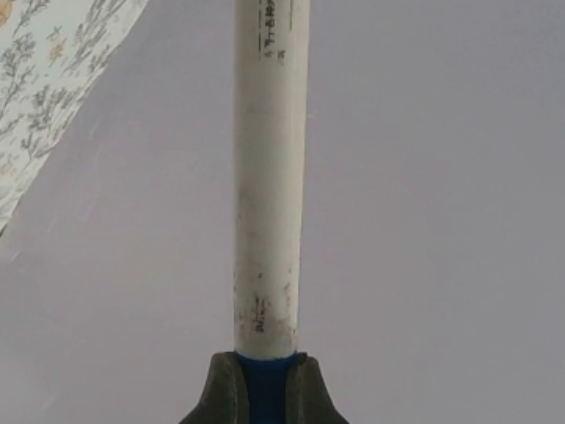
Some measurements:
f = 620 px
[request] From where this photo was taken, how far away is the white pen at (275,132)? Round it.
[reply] 11 cm
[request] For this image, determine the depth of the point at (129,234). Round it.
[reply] 50 cm
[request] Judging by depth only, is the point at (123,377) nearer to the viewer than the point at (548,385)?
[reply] no
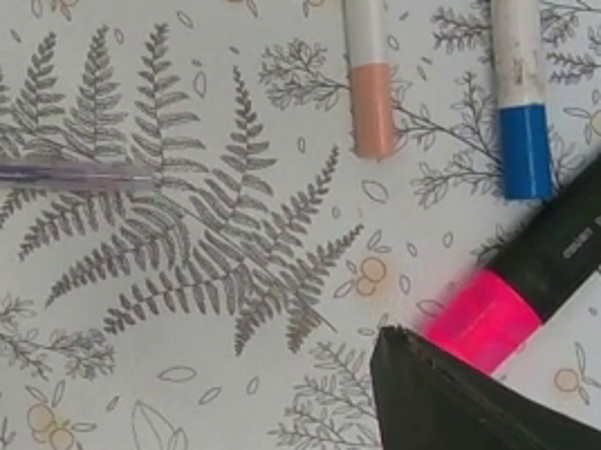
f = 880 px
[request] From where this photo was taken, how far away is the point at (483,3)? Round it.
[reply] 31 cm
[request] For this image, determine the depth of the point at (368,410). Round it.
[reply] 31 cm
